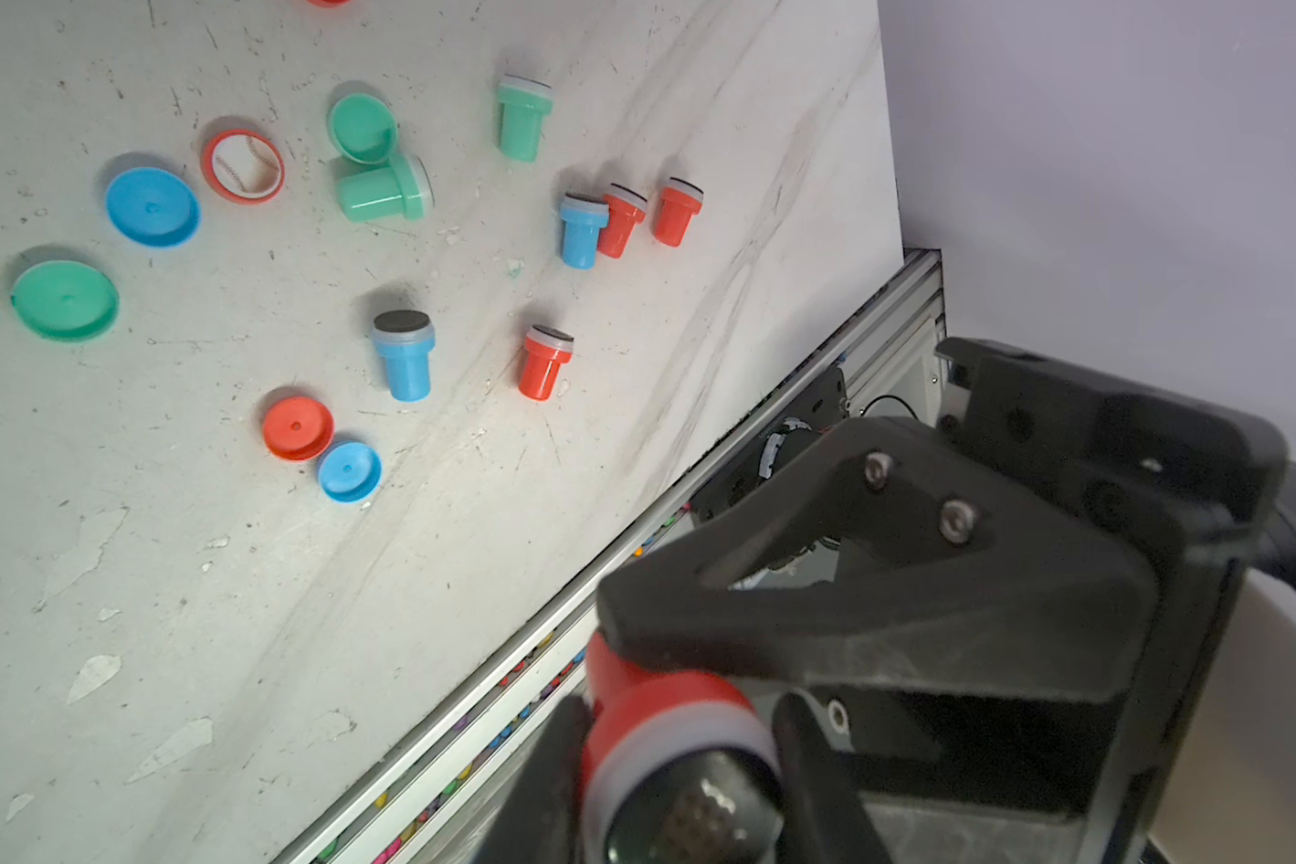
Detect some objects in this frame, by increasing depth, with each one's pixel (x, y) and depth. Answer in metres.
green round cap: [58, 300], 0.211 m
blue round cap: [152, 207], 0.224 m
red round cap: [240, 165], 0.236 m
green round cap: [363, 129], 0.268 m
red round cap: [296, 428], 0.269 m
blue round cap: [349, 472], 0.287 m

